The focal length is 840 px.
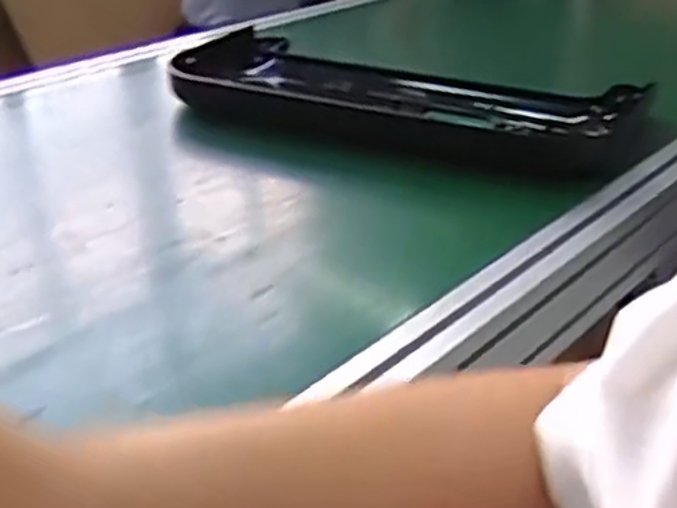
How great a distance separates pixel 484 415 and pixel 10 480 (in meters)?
0.185

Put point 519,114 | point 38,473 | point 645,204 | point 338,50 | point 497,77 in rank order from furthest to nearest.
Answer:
point 497,77 → point 338,50 → point 519,114 → point 645,204 → point 38,473

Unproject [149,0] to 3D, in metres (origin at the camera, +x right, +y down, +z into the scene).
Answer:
(-0.344, -0.463, 1.551)

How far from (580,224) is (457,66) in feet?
4.324

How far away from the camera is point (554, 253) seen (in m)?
0.611

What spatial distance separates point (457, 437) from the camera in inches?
14.04

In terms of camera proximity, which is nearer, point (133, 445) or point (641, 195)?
point (133, 445)

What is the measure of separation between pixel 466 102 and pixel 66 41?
0.991m

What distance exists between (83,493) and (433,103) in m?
0.648

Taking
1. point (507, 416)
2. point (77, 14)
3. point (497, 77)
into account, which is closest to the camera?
point (507, 416)

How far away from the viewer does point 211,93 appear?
2.694 feet

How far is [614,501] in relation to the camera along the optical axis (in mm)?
261

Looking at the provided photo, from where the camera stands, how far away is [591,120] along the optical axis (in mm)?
802

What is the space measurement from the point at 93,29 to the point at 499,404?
4.581 feet

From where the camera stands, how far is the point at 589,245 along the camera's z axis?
2.071 feet

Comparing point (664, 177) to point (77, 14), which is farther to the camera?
point (77, 14)

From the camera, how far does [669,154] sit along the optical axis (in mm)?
751

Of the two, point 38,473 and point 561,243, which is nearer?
point 38,473

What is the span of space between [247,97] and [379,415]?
0.510 m

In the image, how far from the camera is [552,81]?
211.2cm

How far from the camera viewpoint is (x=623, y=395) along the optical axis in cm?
28.4

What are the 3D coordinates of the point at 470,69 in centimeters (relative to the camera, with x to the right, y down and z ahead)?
(30.6, -42.5, 191.5)

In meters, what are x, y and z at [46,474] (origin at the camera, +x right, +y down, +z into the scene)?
(-0.096, 0.073, 0.291)
